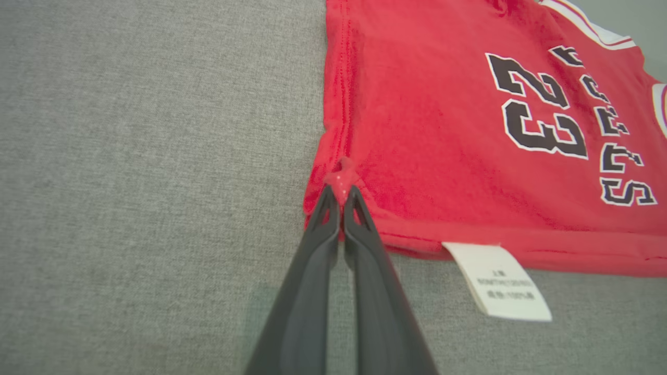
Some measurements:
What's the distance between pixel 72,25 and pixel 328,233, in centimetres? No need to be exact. around 22 centimetres
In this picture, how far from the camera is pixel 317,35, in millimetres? around 185 millimetres
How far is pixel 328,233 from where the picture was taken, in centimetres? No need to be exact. around 8 centimetres
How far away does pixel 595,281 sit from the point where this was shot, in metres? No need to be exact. around 0.16 metres
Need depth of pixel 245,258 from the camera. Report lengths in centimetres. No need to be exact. around 12 centimetres
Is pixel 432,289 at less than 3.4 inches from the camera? nope
